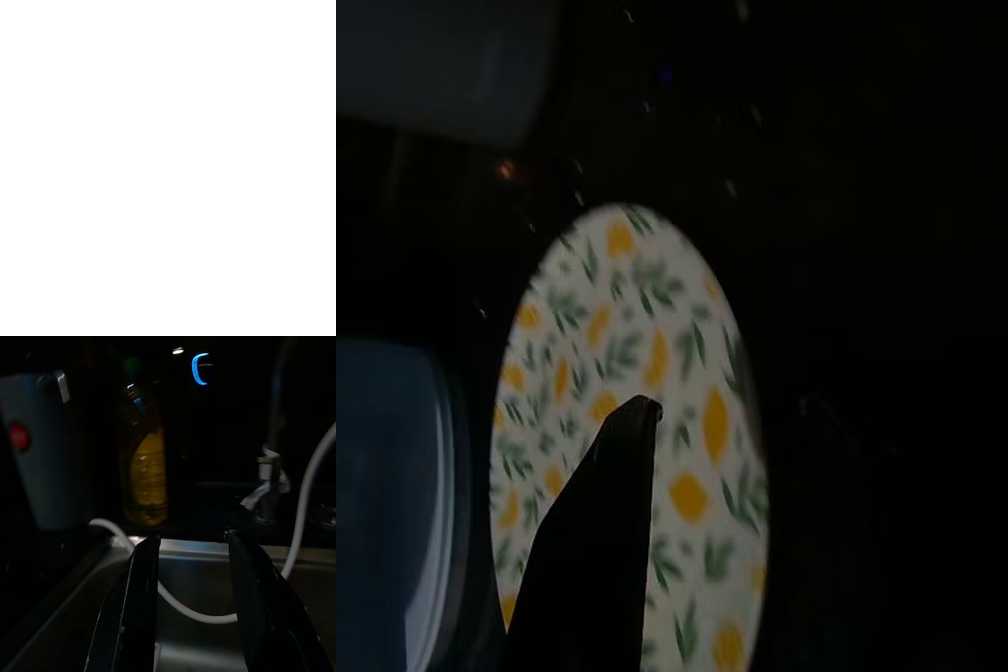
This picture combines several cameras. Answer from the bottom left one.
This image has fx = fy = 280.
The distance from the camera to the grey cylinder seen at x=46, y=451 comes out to 16.7 in.
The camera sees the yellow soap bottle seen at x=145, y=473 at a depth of 18.5 in.
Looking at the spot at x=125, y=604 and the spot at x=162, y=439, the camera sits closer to the spot at x=125, y=604.
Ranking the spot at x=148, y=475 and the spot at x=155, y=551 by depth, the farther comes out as the spot at x=148, y=475.
